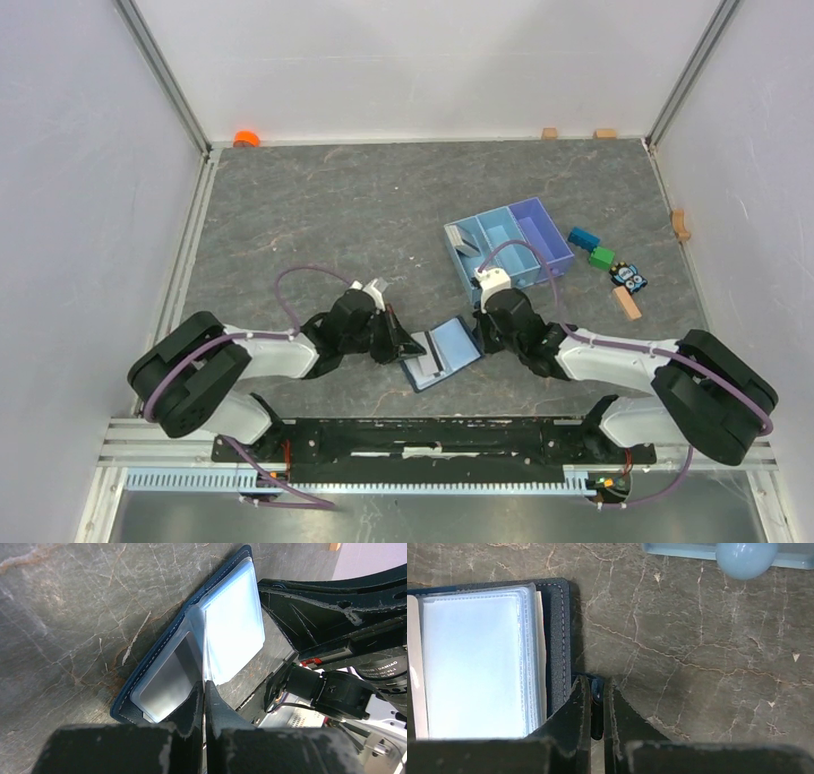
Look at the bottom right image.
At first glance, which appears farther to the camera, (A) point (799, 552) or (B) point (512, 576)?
(B) point (512, 576)

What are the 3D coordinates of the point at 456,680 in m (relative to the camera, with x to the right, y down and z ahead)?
(-0.075, 0.011, 0.153)

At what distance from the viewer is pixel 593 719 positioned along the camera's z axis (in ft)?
0.312

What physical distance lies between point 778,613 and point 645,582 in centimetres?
6.2

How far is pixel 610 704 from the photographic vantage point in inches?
4.18

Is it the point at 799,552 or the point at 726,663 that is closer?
the point at 799,552

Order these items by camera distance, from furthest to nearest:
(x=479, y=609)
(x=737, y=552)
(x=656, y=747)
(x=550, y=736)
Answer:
(x=479, y=609), (x=737, y=552), (x=550, y=736), (x=656, y=747)

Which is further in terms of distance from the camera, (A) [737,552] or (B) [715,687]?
(B) [715,687]

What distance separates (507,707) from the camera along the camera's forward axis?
152 millimetres

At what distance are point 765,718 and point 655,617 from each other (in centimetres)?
7.0

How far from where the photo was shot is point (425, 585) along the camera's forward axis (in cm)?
15.8

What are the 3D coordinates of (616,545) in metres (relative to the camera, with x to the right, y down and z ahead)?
(0.003, -0.053, 0.146)

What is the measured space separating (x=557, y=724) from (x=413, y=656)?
105 millimetres

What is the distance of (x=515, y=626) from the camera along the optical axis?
0.474 feet

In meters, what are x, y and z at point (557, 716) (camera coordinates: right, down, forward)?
(-0.016, 0.017, 0.096)

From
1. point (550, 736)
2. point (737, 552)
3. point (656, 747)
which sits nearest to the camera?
point (656, 747)

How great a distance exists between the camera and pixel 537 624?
147 mm

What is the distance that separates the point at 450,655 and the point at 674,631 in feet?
0.356

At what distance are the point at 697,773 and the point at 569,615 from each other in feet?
0.407

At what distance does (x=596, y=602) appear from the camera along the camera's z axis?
15.0cm

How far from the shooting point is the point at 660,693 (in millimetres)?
153

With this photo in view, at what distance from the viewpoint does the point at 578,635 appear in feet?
0.503

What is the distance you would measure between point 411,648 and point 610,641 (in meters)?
0.097
